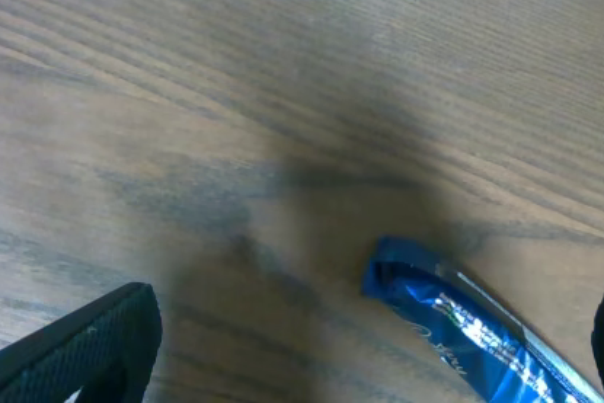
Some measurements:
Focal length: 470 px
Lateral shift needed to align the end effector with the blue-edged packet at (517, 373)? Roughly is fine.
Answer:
Probably 6 cm to the right.
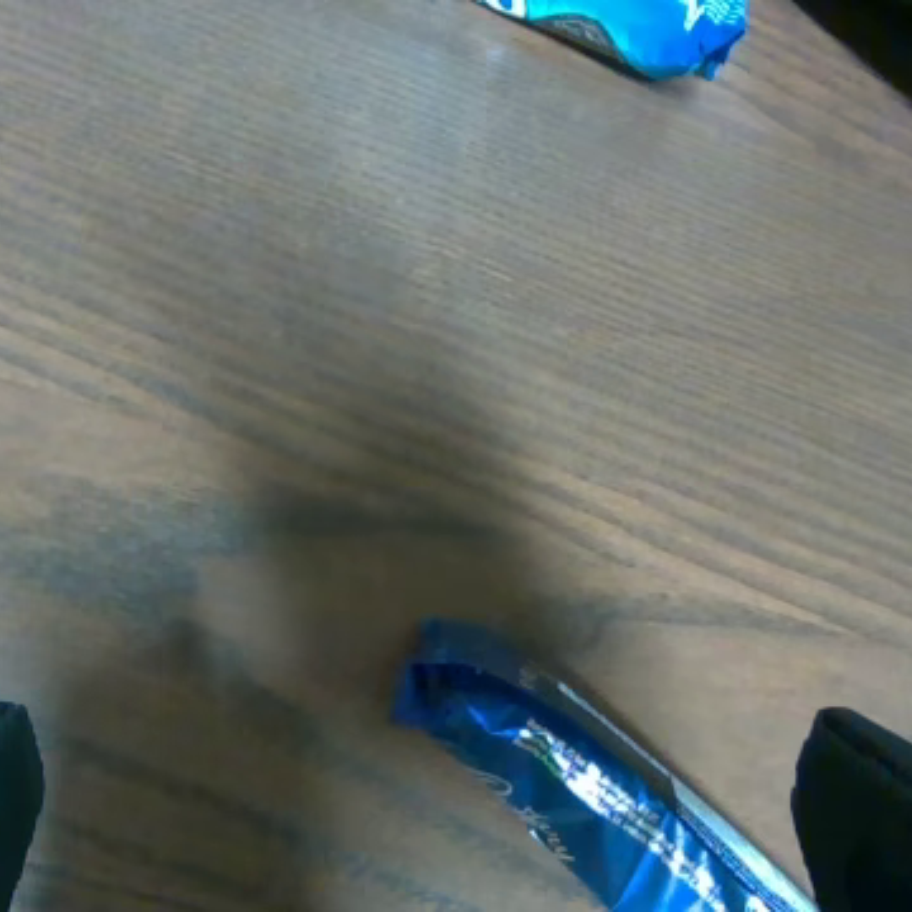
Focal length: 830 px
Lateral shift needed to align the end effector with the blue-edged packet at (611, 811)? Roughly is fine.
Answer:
Probably 4 cm to the right.
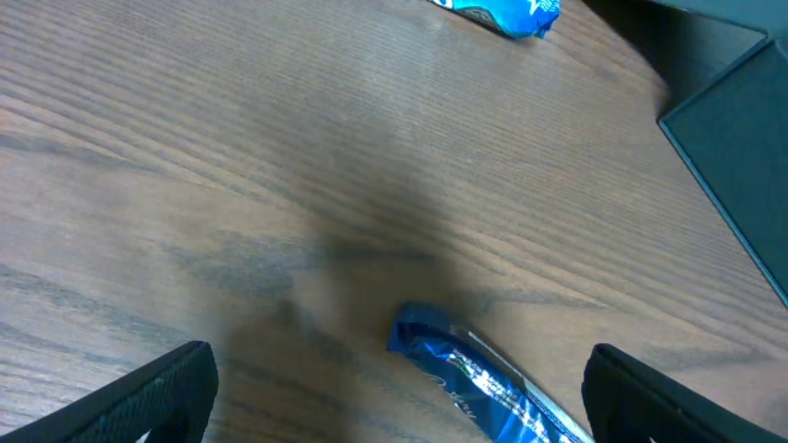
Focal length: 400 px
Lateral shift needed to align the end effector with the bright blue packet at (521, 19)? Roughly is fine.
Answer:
Probably 9 cm to the right.
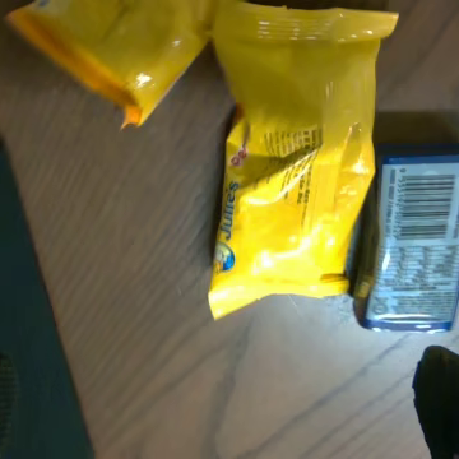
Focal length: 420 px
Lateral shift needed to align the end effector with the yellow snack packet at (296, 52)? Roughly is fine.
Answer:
Probably 3 cm to the right.
